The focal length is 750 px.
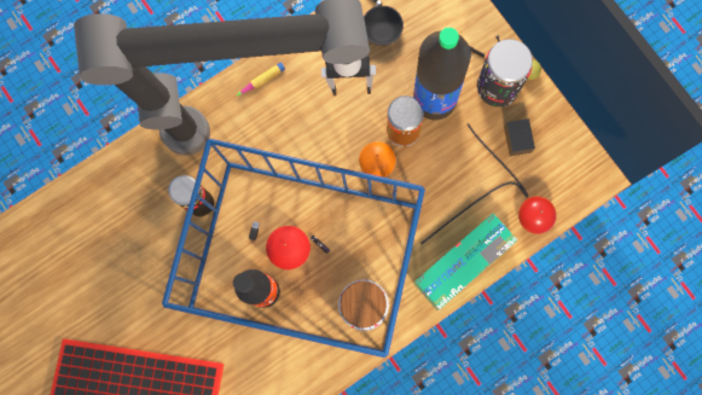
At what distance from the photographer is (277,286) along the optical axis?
4.576 ft

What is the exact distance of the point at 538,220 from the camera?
1.370 metres

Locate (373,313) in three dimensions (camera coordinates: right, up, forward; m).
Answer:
(0.041, -0.203, 1.309)

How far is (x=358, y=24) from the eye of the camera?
1.097m

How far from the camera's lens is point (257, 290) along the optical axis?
125.8 cm

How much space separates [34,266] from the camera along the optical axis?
1.455 meters

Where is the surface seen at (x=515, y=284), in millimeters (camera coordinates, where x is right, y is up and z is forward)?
(463, -244, 2086)

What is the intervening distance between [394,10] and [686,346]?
127.6cm

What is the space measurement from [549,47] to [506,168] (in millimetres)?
400

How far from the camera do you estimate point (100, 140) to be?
2210 millimetres

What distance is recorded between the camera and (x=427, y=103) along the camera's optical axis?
1394 mm

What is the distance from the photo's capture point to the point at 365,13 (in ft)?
4.908

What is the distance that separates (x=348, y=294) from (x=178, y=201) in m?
0.339

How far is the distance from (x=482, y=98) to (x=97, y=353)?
87.2 centimetres

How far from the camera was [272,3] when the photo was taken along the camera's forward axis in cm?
227.2

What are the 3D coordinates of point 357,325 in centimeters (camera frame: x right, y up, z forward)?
(1.1, -22.3, 130.6)
